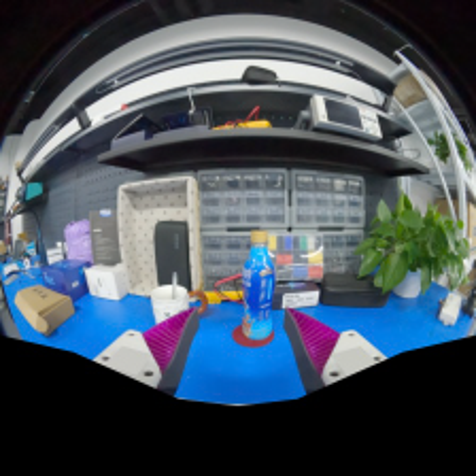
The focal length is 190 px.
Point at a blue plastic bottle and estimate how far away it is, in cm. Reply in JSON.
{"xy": [258, 270], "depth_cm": 29.9}
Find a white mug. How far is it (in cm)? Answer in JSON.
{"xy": [164, 307], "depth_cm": 31.8}
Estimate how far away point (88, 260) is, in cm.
51.5
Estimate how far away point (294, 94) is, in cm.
45.5
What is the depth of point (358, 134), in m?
0.36
